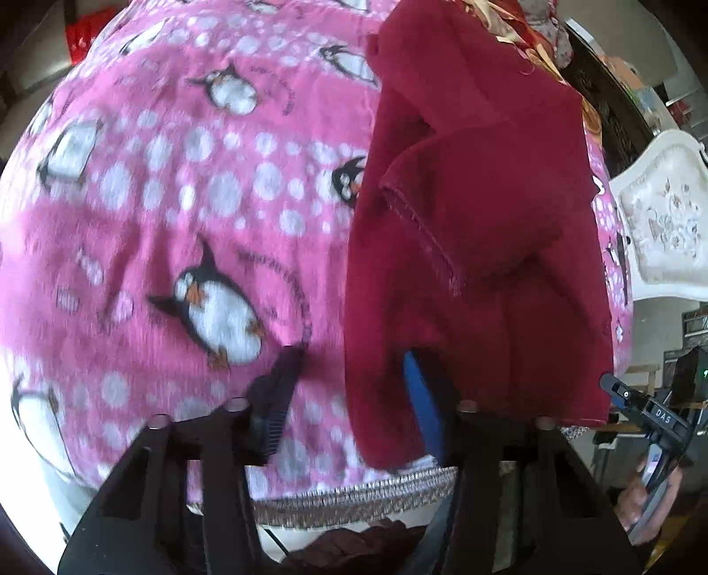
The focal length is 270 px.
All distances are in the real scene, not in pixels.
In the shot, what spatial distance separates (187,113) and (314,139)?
79 millimetres

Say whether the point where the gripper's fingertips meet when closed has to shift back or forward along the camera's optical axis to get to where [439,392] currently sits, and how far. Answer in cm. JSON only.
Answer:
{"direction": "back", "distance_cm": 4.7}

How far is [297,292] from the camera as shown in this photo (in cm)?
12.4

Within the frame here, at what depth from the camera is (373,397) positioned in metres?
0.118

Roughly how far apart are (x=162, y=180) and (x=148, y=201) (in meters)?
0.013

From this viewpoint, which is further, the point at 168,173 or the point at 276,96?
the point at 276,96

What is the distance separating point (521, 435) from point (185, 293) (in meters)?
0.133

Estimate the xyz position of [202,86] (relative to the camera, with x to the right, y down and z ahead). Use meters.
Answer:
(-0.092, -0.127, 0.115)

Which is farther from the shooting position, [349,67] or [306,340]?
[349,67]

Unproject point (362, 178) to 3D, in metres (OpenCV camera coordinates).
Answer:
(0.007, -0.065, 0.150)

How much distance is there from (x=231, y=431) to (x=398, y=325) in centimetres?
8.3

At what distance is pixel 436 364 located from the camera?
10.2cm

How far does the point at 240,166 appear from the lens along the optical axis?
0.123 m

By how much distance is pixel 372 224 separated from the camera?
0.444 feet

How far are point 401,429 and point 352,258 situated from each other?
0.281 ft

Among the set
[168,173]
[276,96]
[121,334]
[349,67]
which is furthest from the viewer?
[349,67]

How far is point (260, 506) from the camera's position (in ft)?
0.318

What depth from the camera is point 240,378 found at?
10.4 centimetres

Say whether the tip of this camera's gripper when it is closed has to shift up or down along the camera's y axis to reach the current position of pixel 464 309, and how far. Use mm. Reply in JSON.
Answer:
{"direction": "up", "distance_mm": 25}

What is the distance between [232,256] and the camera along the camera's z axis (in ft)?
0.376

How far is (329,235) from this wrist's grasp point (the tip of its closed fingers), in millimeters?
63

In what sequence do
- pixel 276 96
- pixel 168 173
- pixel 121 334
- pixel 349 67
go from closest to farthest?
pixel 121 334 < pixel 168 173 < pixel 276 96 < pixel 349 67

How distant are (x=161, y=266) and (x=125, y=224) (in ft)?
0.097

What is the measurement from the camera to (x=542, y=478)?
0.043 m

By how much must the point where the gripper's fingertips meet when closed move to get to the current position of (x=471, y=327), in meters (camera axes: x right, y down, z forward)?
(0.063, -0.016, 0.002)

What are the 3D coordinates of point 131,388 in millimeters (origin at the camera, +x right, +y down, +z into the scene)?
(-87, 39, 78)
